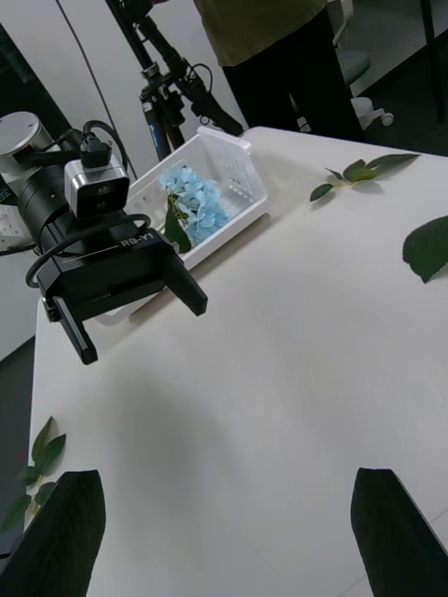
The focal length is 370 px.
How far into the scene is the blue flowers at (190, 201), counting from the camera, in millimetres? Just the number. 641
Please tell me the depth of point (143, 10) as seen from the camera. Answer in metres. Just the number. 0.772
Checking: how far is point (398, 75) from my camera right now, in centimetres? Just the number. 244.0
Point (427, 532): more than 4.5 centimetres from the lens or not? Yes.
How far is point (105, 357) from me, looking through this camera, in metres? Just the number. 0.602
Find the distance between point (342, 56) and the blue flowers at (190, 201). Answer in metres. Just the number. 1.679
